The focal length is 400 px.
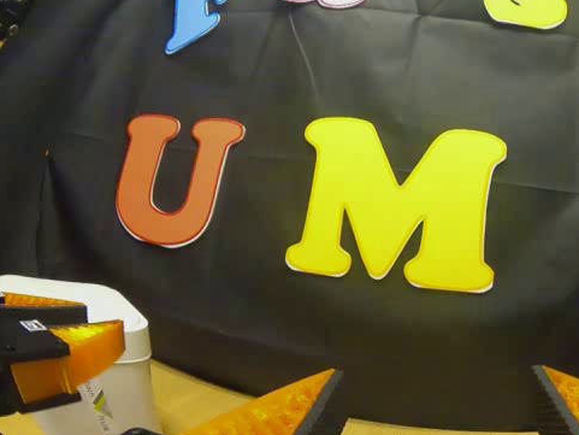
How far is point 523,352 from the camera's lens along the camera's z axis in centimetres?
55.6

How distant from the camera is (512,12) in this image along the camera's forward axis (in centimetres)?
61.2

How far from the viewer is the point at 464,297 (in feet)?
1.944

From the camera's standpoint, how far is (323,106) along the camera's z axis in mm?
734

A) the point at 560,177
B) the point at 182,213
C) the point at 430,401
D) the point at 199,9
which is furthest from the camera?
the point at 199,9

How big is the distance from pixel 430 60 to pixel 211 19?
1.947 feet

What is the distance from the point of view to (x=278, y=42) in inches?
31.45

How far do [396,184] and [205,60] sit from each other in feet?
1.932

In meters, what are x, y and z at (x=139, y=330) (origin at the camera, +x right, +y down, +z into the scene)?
(-0.208, 0.157, 0.455)

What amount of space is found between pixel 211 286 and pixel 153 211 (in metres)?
0.237

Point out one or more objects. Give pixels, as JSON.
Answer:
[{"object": "bin", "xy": [110, 384]}]

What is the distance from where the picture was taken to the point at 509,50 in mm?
607

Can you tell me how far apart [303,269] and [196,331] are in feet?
0.995

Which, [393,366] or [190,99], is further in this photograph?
[190,99]

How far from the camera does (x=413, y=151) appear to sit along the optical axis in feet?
2.134

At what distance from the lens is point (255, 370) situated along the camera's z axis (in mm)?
751

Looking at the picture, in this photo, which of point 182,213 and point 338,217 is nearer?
point 338,217

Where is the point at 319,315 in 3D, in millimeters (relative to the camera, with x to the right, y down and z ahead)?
(47, 201, 693)
